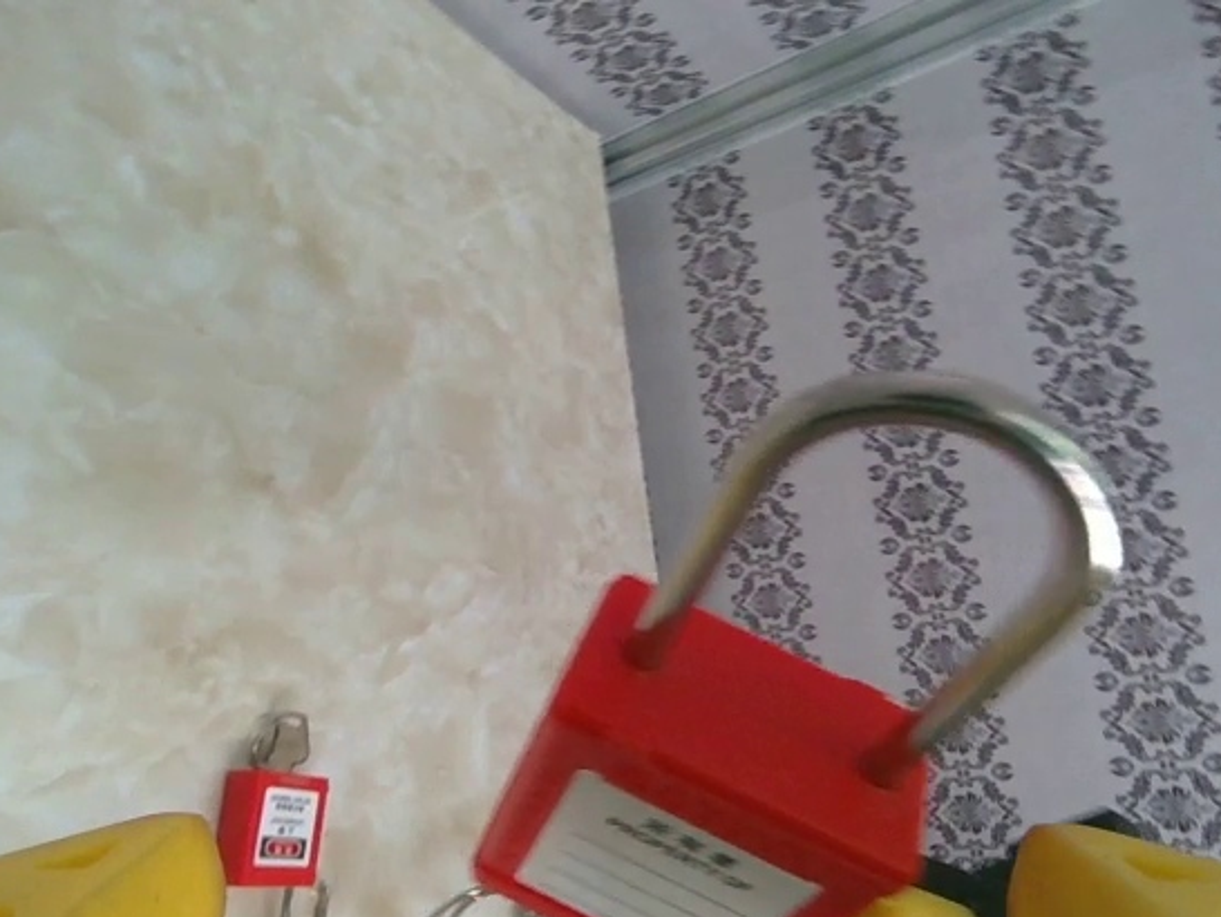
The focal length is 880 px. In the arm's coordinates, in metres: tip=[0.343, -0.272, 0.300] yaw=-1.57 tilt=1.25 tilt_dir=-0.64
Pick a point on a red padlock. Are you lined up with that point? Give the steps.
Red padlock: at (716, 806)
Spot straight below the gripper: (616, 865)
Offset right in the image ≈ -0.006 m (as if seen from straight overhead; perspective puts the point's pixel right of the landing spot)
Offset up in the image ≈ 0.005 m
Image right, in the arm's axes = (cos(yaw), sin(yaw)) = (cos(-1.57), sin(-1.57)) = (0.001, -1.000)
Image up, in the arm's axes = (-sin(yaw), cos(yaw)) = (1.000, 0.001)
Move = offset right · image right + offset up · image up = -0.006 · (0.001, -1.000) + 0.005 · (1.000, 0.001) = (0.005, 0.006) m
Goal = tip + move = (0.343, -0.272) + (0.005, 0.006) = (0.348, -0.266) m
Length of the move = √(0.005² + 0.006²) = 0.008 m
Lined up (within 0.02 m)? 0.008 < 0.02, so yes
